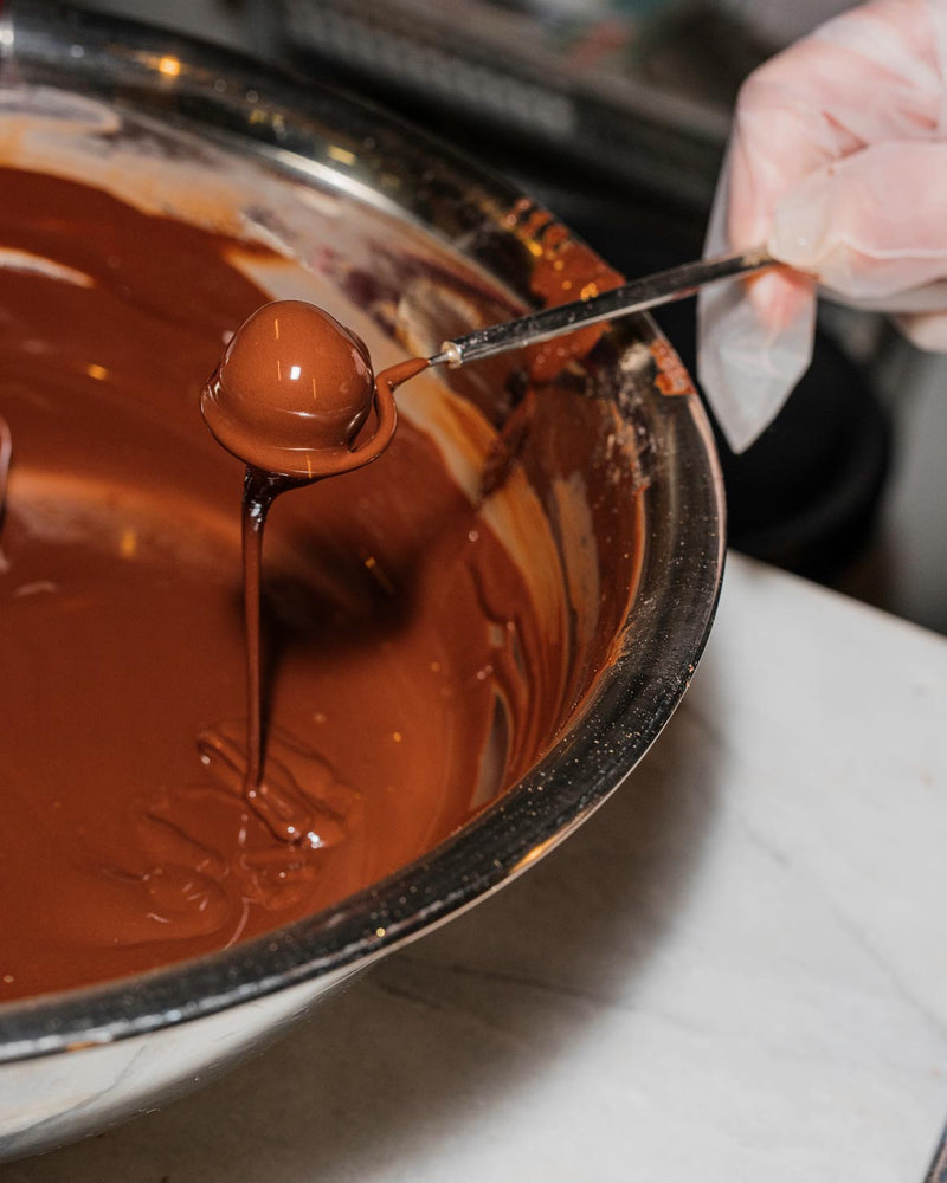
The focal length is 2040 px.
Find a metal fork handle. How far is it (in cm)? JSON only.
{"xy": [601, 306], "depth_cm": 37.2}
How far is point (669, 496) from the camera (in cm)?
35.3
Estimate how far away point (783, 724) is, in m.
0.430
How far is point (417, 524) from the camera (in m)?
0.431
